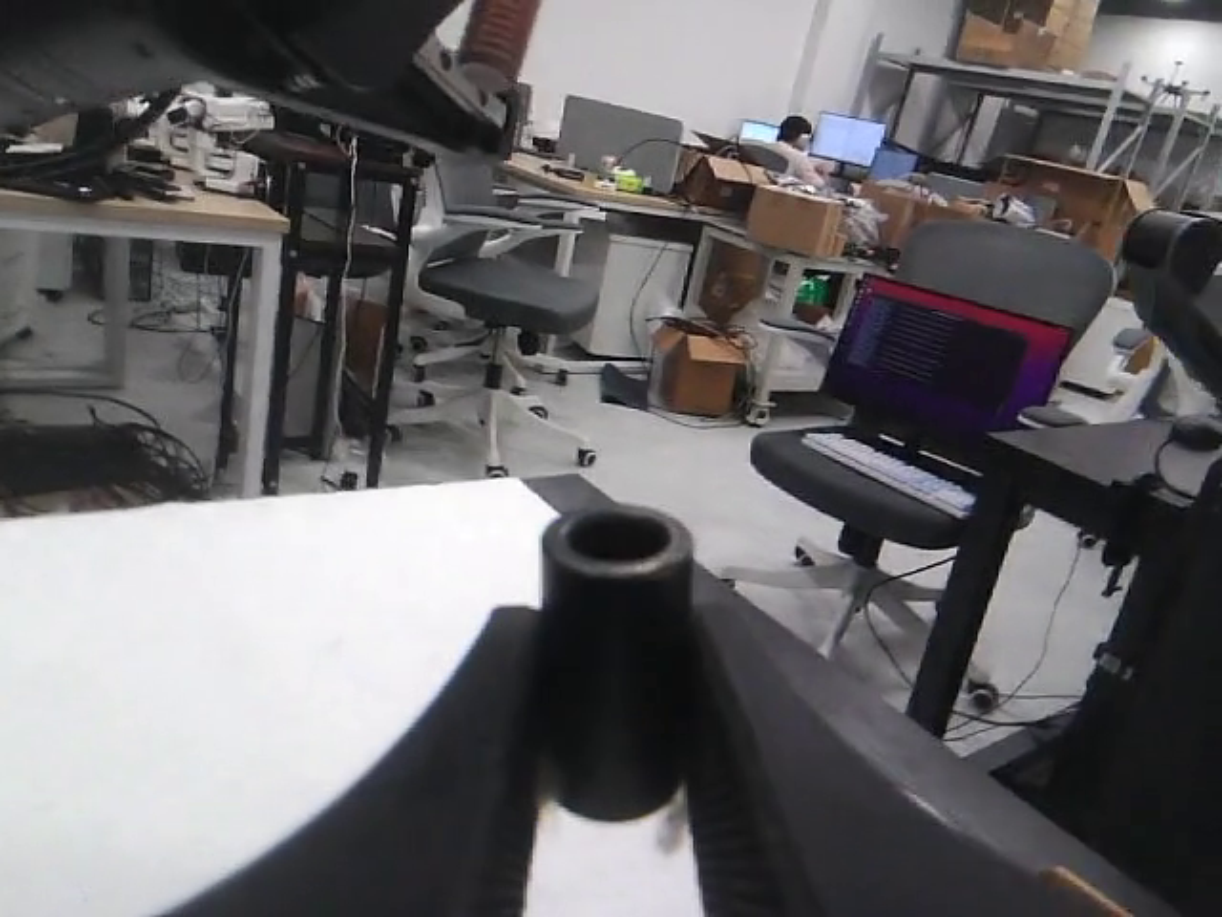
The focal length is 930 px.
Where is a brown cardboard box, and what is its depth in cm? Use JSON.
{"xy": [791, 220], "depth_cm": 350.1}
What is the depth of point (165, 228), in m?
1.614
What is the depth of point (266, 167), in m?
1.882
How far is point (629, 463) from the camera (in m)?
3.067
